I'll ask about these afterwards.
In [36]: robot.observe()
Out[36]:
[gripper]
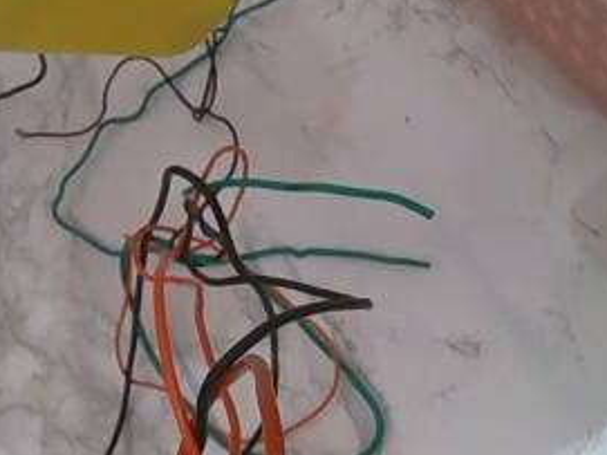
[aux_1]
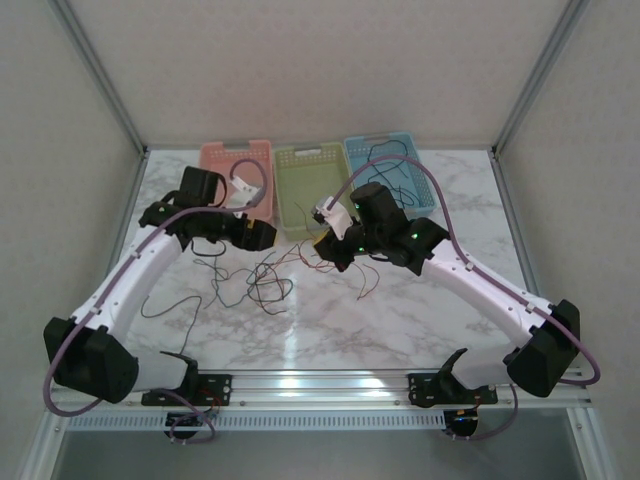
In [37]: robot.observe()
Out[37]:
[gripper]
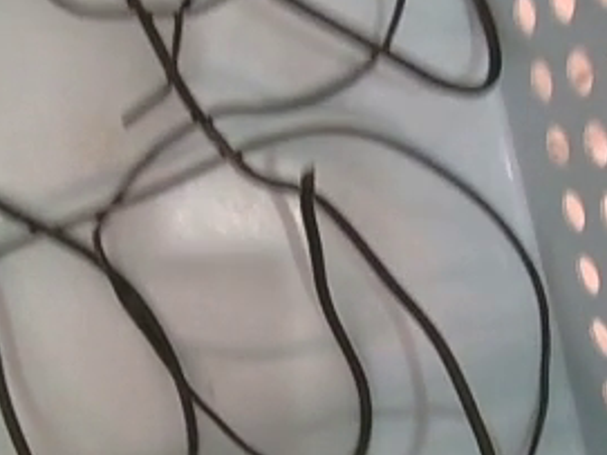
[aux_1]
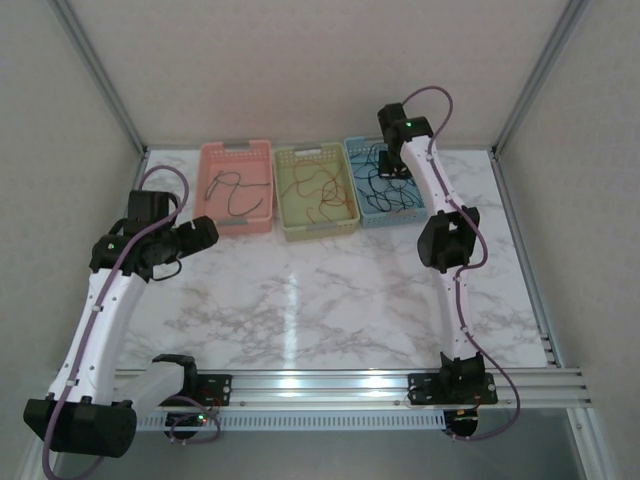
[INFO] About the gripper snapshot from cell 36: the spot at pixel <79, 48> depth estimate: 4.8 inches
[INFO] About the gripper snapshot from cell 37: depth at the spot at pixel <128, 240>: 7.9 inches
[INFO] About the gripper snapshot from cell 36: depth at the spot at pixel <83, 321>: 14.8 inches
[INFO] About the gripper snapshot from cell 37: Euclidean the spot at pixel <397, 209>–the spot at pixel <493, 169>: 1.0 inches
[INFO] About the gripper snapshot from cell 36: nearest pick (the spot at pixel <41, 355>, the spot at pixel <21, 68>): the spot at pixel <41, 355>
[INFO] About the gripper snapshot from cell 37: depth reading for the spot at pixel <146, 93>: 7.8 inches
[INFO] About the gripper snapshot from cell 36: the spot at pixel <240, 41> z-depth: 17.0 inches
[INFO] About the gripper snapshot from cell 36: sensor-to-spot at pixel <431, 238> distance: 14.5 inches
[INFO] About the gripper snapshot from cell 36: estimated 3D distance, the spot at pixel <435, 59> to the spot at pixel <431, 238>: 3.6 inches
